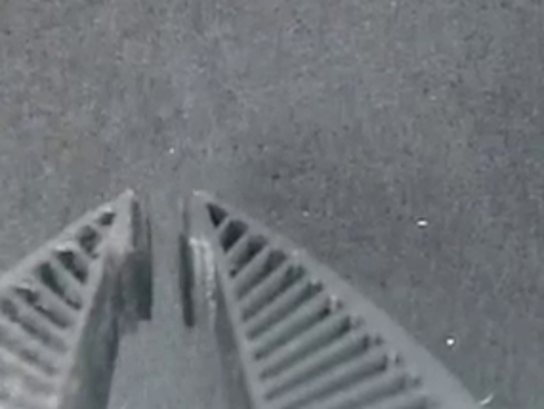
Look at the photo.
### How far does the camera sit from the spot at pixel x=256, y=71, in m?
Depth: 0.17 m.

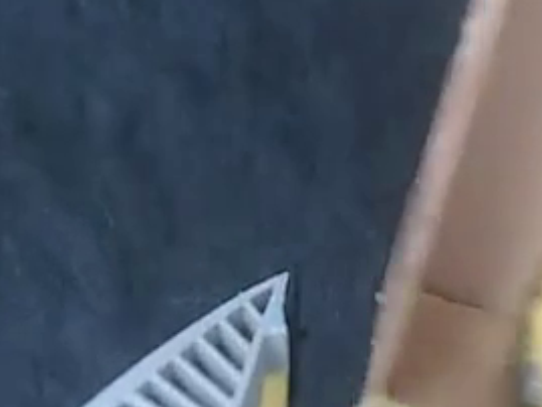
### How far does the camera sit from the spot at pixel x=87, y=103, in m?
Depth: 0.15 m.

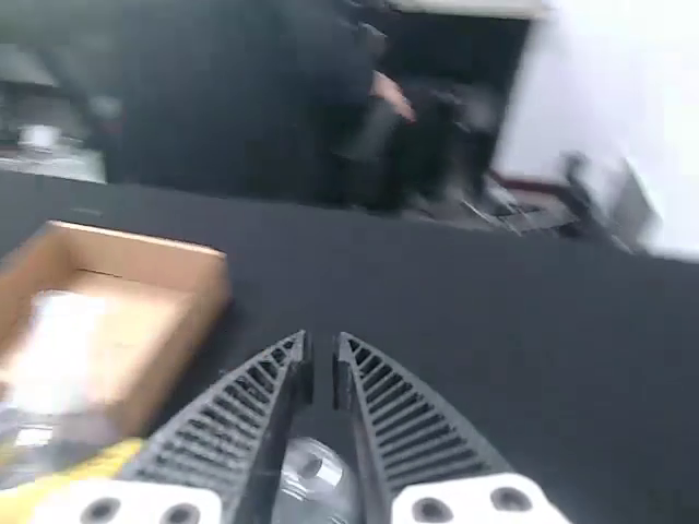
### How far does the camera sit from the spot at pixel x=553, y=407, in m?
Depth: 0.34 m.

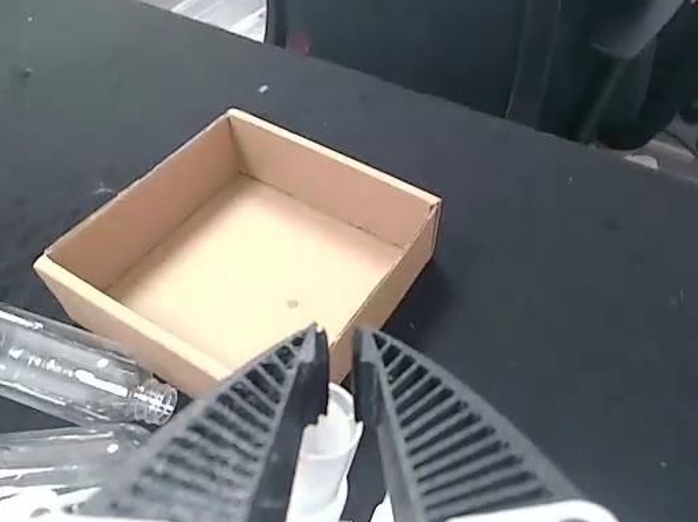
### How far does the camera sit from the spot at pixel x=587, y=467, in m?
Depth: 0.29 m.

